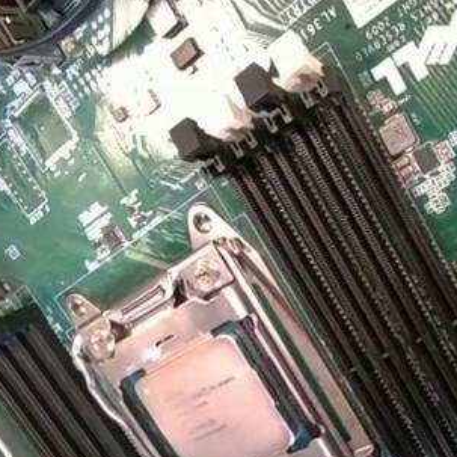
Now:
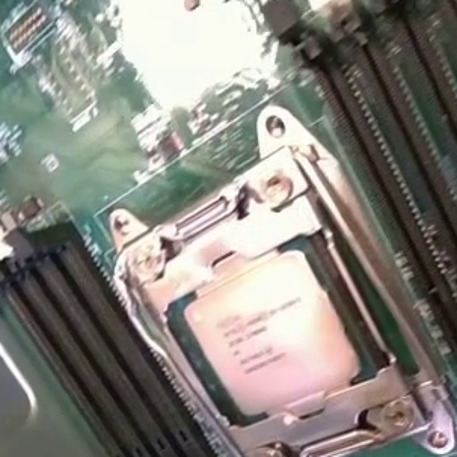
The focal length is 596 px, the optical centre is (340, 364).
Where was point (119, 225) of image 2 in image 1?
[76, 307]
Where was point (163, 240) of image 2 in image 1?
[112, 323]
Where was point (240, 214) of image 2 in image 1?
[177, 301]
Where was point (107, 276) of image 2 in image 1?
[69, 352]
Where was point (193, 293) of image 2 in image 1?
[142, 370]
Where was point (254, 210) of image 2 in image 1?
[189, 296]
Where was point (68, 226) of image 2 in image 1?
[32, 308]
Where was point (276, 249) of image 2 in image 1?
[210, 333]
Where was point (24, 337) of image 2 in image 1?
[2, 404]
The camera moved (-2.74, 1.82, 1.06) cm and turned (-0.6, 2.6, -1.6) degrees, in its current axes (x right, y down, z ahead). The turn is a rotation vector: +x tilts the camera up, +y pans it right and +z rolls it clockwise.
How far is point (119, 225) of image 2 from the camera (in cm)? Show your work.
Match in image 1: (76, 307)
Lens distortion: small
Corrected for the turn = (76, 307) rotated by (0.6, -2.6, 1.6) degrees = (44, 291)
Shift in x = 44 − 119 = -75 px
Pixels from centre = 44 − 340 = -296 px
Depth = (focal length × move right − pixels from centre × move ahead) ÷ shift = (596 × (-2.74) − (-296) × 1.06) ÷ (-75) = (-1633.04 − (-313.76)) ÷ (-75) = -1319.28 ÷ (-75) = 17.6 cm
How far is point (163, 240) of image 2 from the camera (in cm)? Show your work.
Match in image 1: (112, 323)
Lens distortion: small
Corrected for the turn = (112, 323) rotated by (0.6, -2.6, 1.6) degrees = (82, 309)
Shift in x = 82 − 163 = -81 px
Pixels from centre = 82 − 340 = -258 px
Depth = (focal length × move right − pixels from centre × move ahead) ÷ shift = (596 × (-2.74) − (-258) × 1.06) ÷ (-81) = (-1633.04 − (-273.48)) ÷ (-81) = -1359.56 ÷ (-81) = 16.8 cm
